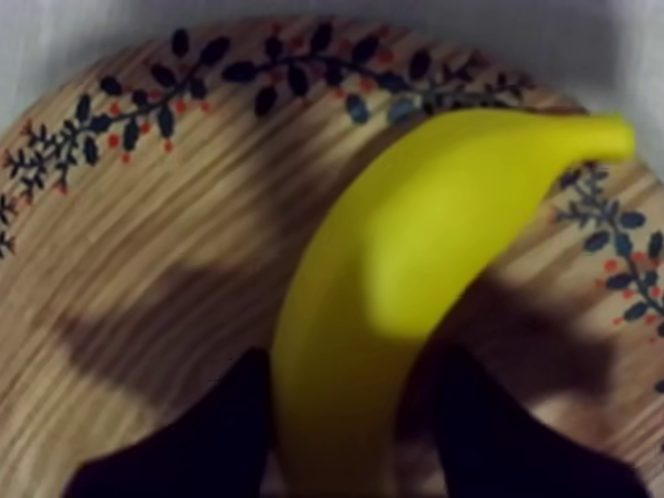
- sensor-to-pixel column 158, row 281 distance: 137mm
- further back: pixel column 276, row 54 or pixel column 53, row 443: pixel column 53, row 443
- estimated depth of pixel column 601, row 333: 128mm
